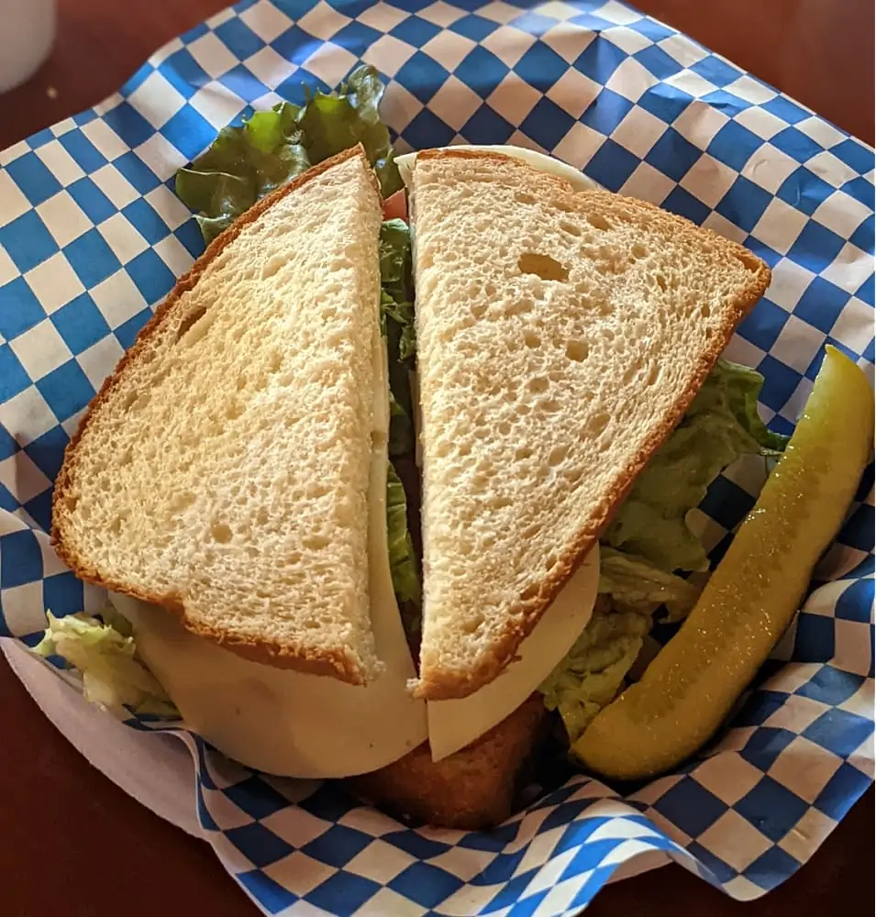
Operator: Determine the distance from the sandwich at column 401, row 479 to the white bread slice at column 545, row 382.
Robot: About 36 mm apart.
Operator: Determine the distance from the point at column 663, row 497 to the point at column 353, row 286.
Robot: About 75 mm apart.
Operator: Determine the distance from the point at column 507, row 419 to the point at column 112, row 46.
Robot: About 178 mm apart.
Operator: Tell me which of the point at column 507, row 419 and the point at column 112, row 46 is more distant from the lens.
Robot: It's the point at column 112, row 46.
